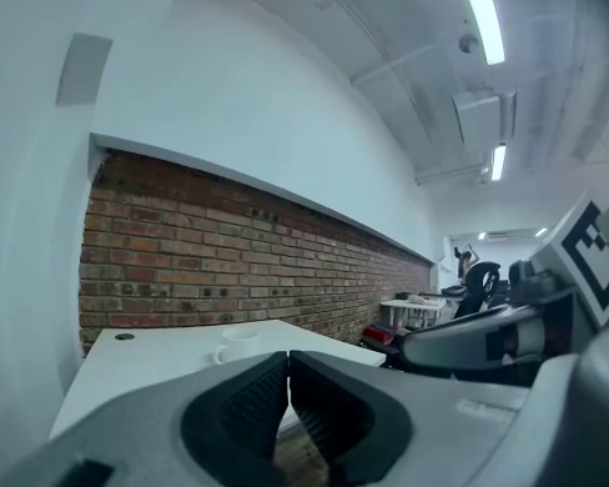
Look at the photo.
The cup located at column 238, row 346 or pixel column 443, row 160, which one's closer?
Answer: cup located at column 238, row 346
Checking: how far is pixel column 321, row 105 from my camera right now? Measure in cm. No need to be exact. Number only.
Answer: 126
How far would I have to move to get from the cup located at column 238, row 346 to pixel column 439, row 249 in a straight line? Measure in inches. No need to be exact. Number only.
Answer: 200
